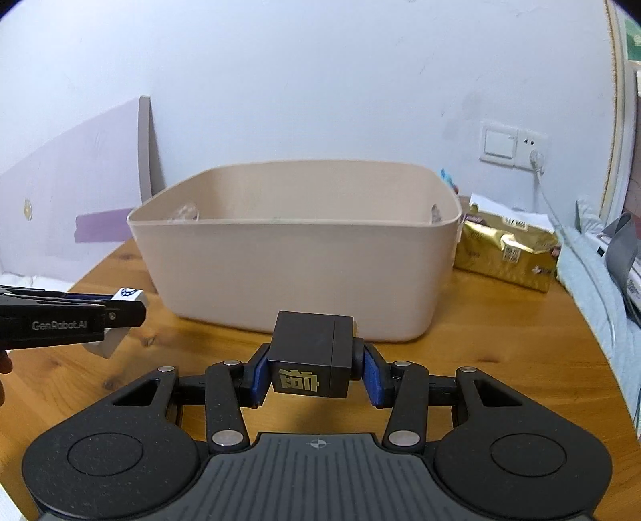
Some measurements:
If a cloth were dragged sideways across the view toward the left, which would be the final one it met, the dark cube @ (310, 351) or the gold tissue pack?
the dark cube
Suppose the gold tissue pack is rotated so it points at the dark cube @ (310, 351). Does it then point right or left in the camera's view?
left
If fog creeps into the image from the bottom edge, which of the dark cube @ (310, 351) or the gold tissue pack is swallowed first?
the dark cube
